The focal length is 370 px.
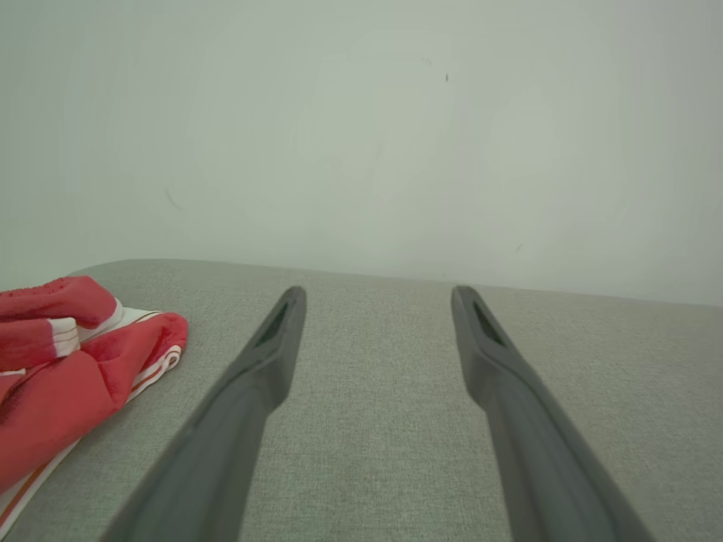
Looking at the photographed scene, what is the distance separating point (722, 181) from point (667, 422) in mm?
516

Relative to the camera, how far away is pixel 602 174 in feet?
1.797

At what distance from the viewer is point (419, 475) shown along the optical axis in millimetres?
221

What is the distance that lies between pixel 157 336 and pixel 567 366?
33.9 centimetres

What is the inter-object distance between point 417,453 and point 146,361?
0.201 meters

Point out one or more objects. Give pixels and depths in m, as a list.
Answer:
- garment [5,391]: 0.190 m

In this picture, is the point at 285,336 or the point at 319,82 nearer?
the point at 285,336

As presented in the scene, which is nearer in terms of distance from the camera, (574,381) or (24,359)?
(24,359)

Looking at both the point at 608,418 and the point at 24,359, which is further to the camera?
the point at 608,418

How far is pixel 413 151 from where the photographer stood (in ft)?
1.740

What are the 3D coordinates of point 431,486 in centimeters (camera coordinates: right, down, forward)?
(4.1, 12.6, 21.6)

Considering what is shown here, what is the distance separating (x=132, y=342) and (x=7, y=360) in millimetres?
67

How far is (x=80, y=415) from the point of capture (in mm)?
204

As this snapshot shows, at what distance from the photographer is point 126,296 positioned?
0.367 m

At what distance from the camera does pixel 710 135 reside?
521 millimetres

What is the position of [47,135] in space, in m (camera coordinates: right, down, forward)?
(-0.449, -0.194, 0.513)

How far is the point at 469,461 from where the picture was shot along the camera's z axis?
0.758 ft

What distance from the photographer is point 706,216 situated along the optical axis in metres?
0.579
